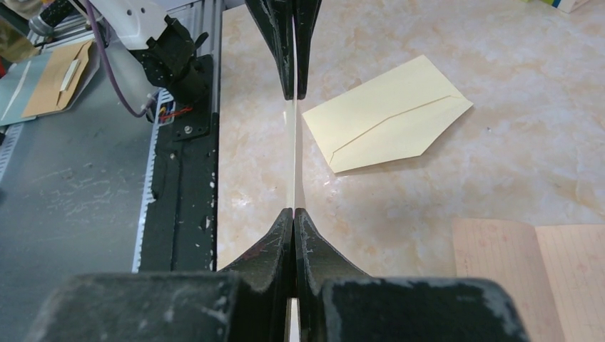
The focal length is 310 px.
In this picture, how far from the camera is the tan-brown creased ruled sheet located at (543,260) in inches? 13.0 in.
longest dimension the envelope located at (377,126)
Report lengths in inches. 8.6 in.
